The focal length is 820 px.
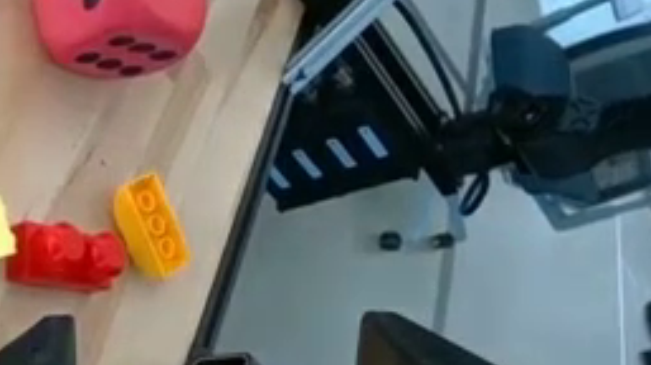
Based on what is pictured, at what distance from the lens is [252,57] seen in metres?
0.700

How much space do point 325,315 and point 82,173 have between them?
5.834ft

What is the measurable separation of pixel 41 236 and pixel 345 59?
0.476 metres

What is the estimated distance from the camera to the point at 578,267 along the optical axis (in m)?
4.078

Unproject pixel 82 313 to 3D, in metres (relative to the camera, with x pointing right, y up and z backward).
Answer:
(-0.143, -0.077, -0.466)

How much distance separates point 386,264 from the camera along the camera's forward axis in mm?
2586

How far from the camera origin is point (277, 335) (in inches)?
79.38

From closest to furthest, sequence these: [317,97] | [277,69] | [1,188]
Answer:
[1,188]
[277,69]
[317,97]

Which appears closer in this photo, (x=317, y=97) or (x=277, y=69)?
(x=277, y=69)

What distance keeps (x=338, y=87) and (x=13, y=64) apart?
439 millimetres

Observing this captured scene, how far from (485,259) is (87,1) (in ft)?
9.416

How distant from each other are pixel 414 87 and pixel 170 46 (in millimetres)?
461

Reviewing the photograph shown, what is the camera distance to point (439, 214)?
9.822ft

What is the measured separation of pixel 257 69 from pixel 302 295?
59.53 inches

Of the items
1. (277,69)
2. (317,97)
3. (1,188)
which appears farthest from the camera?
(317,97)

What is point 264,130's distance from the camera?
2.250 ft

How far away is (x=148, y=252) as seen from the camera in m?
0.503

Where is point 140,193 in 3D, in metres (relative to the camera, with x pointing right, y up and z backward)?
(-0.117, -0.007, -0.509)

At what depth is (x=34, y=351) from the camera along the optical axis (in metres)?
0.087

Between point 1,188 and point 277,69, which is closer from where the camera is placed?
point 1,188

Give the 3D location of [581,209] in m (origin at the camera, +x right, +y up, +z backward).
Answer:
(0.731, -0.081, -2.631)

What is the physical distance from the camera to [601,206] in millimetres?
2582
